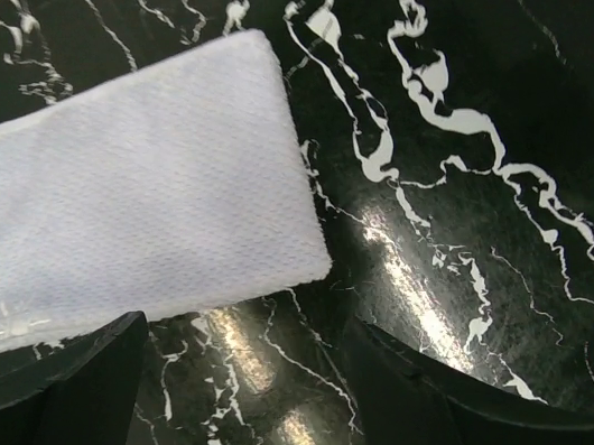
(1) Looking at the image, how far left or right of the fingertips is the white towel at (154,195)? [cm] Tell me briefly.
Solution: For the white towel at (154,195): 5.1 cm to the left.
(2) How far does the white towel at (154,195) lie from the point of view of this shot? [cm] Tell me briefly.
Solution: It's 23.3 cm away.
